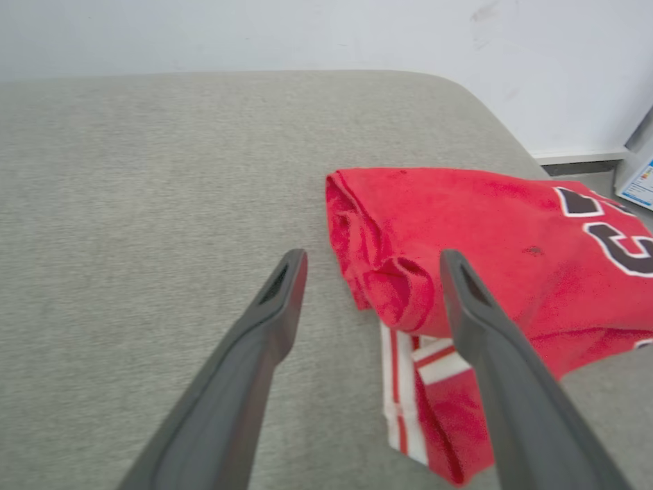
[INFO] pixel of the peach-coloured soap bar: no peach-coloured soap bar in view
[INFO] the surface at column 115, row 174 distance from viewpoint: 0.24m
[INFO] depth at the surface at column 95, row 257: 0.20m
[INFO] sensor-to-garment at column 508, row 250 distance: 0.17m
